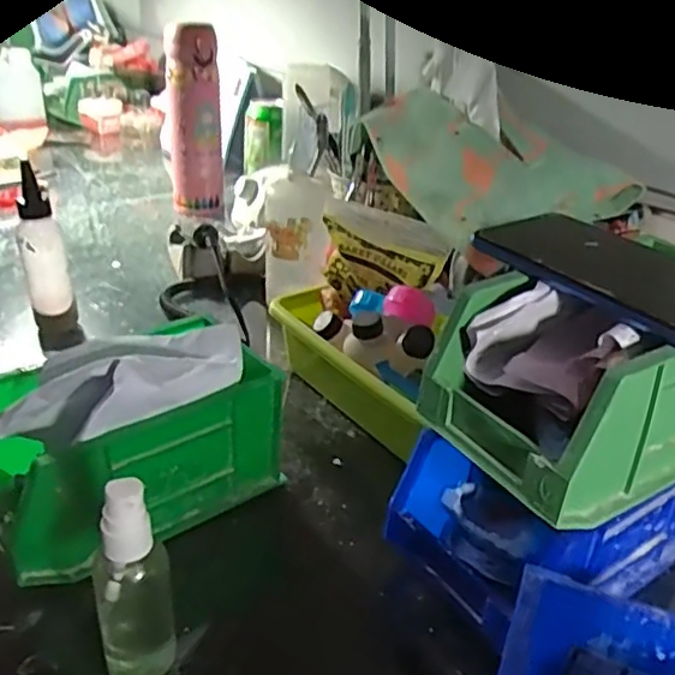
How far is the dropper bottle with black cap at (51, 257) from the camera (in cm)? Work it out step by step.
Opposite edges: (21, 160), (65, 349)
Actual size ~ 17.0 cm
Size in pixels = sqrt((65 - 21)**2 + (349 - 160)**2) = 194 px
Focal length ~ 700 px
Distance from the camera = focal length * actual size / size in pixels = 700 * 17.0 / 194 = 61.3 cm
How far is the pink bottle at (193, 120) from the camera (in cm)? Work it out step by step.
Opposite edges: (191, 22), (199, 216)
Actual size ~ 23.8 cm
Size in pixels = sqrt((199 - 191)**2 + (216 - 22)**2) = 194 px
Distance from the camera = focal length * actual size / size in pixels = 700 * 23.8 / 194 = 85.9 cm
